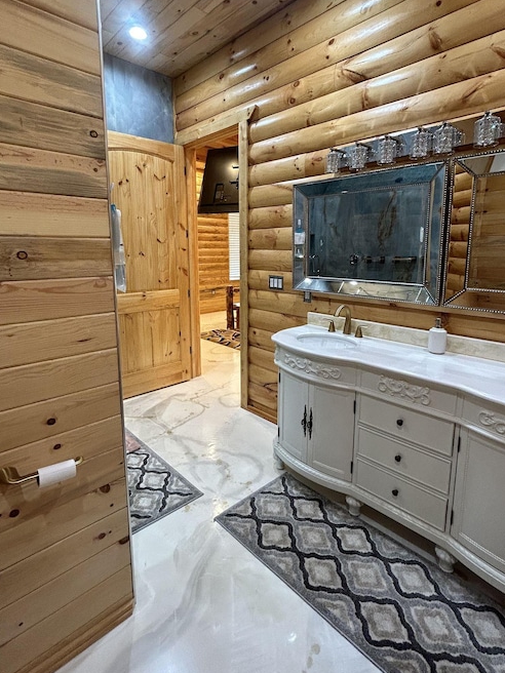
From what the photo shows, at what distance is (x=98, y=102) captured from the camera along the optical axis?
1129 millimetres

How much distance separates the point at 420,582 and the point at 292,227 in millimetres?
2139

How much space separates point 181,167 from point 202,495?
2.95 metres

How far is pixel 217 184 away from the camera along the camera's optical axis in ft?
13.4

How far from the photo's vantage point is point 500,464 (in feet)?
4.82

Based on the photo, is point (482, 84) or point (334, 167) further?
point (334, 167)

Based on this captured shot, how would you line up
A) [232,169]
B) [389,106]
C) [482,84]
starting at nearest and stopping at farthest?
[482,84] < [389,106] < [232,169]

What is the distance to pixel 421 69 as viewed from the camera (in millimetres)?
1760

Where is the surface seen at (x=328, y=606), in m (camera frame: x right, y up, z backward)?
(0.32, -1.12, -1.62)

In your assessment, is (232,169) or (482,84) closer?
(482,84)

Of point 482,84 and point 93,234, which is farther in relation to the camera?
point 482,84

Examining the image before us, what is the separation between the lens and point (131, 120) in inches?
125

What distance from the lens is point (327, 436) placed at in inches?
82.4

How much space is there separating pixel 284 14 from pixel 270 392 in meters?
2.80

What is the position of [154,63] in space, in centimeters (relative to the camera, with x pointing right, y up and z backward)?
(-89, 250, -305)

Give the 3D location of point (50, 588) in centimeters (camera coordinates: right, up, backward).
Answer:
(-70, -87, -135)

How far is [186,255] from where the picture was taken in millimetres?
3749

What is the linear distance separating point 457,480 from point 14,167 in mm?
2032

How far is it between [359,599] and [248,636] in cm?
49

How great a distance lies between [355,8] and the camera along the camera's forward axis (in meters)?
1.94

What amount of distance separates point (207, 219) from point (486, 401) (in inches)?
247

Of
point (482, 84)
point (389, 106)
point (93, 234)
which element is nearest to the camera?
point (93, 234)

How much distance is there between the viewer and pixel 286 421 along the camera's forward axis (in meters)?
2.35
